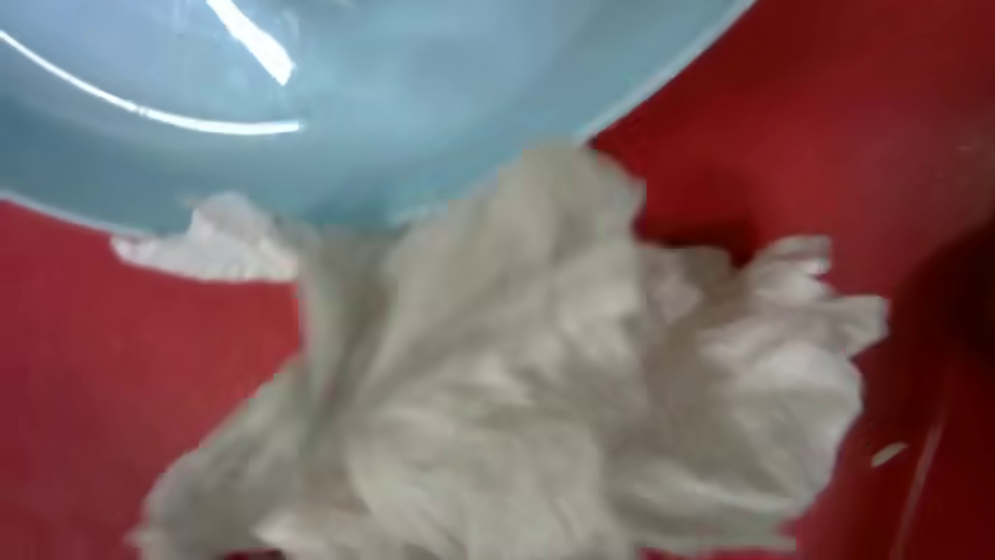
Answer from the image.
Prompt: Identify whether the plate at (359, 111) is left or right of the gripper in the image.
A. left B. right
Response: A

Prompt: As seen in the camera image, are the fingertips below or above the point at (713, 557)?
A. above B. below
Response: A

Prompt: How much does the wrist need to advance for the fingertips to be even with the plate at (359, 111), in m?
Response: 0.017 m

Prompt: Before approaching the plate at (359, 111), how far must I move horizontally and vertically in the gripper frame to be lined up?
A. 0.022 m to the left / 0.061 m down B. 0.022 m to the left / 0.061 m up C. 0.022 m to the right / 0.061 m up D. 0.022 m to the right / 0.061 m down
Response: B

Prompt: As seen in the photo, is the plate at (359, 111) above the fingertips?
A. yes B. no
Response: A

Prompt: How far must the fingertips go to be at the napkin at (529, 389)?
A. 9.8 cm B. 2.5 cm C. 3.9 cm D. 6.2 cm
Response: C

